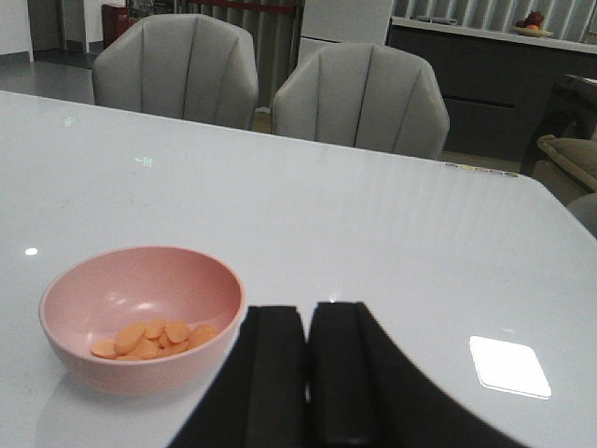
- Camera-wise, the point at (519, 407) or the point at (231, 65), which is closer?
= point at (519, 407)
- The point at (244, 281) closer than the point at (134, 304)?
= No
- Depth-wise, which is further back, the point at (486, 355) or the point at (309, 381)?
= point at (486, 355)
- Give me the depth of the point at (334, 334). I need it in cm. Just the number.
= 10.6
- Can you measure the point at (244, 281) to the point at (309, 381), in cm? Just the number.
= 36.1
